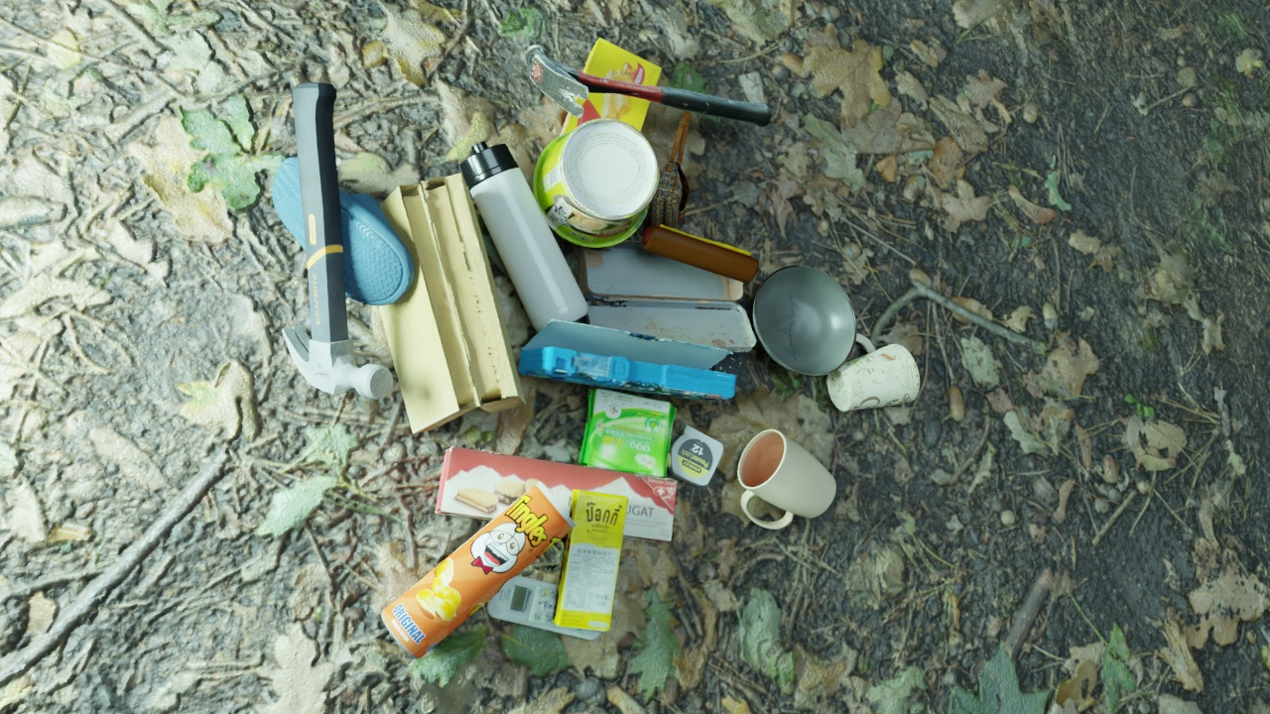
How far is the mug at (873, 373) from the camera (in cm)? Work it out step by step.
Edge pixels: (826, 376), (920, 376)
Physical span ≈ 12.5 cm
Span in pixels = 920 − 826 = 94 px
Focal length ≈ 910 px
Distance = focal length × physical span ÷ span in pixels = 910 × 12.5 ÷ 94 = 121.0 cm
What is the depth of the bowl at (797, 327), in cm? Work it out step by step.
Edge pixels: (805, 266), (805, 375)
Physical span ≈ 14.3 cm
Span in pixels = 375 − 266 = 109 px
Distance = focal length × physical span ÷ span in pixels = 910 × 14.3 ÷ 109 = 119.4 cm
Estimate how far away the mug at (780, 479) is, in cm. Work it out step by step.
Edge pixels: (775, 429), (775, 529)
Physical span ≈ 12.4 cm
Span in pixels = 529 − 429 = 100 px
Distance = focal length × physical span ÷ span in pixels = 910 × 12.4 ÷ 100 = 112.8 cm
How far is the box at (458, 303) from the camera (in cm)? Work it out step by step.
Edge pixels: (407, 185), (466, 413)
Physical span ≈ 25.8 cm
Span in pixels = √((466 − 407)² + (413 − 185)²) = 236 px
Distance = focal length × physical span ÷ span in pixels = 910 × 25.8 ÷ 236 = 99.5 cm
